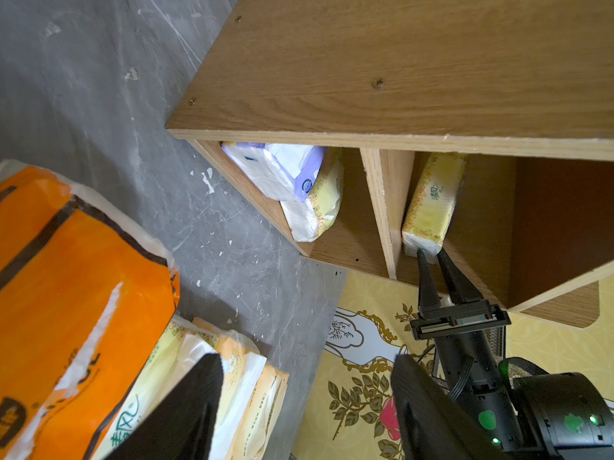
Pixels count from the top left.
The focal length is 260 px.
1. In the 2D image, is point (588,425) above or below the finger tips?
Below.
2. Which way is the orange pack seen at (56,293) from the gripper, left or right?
Left.
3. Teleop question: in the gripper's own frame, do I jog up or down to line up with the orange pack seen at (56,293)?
Up.
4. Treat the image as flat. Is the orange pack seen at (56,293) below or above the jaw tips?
Above.
